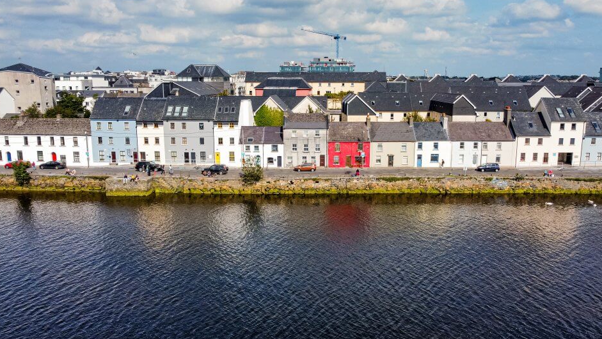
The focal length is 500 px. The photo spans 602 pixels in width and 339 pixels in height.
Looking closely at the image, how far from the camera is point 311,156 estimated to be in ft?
222

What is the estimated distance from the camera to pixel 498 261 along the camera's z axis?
39986mm

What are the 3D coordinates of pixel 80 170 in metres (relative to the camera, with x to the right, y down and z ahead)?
(-29.61, 0.13, 67.41)

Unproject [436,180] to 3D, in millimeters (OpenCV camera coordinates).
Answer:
(16587, 1369, 60846)

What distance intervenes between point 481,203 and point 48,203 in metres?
49.5

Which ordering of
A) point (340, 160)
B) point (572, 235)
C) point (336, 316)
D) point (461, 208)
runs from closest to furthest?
point (336, 316)
point (572, 235)
point (461, 208)
point (340, 160)

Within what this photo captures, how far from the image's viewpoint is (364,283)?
36.5 m

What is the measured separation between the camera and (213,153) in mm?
69542

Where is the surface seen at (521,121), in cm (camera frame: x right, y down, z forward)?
(3069, -672, 6902)

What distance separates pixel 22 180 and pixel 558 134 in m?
70.4

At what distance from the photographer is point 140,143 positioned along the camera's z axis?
7037 cm

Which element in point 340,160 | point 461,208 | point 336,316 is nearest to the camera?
point 336,316

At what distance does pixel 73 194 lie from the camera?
61.8m

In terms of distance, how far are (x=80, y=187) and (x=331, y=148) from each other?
3233 cm

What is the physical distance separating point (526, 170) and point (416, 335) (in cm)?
4291

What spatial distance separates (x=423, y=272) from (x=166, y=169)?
40778mm

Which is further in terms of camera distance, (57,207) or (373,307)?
(57,207)

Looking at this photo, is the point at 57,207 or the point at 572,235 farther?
the point at 57,207

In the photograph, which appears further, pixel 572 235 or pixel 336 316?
pixel 572 235

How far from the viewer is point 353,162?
6741 cm

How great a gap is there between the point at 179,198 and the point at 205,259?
20.3 metres

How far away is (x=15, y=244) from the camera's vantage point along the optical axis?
4404 cm

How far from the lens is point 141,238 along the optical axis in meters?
45.5
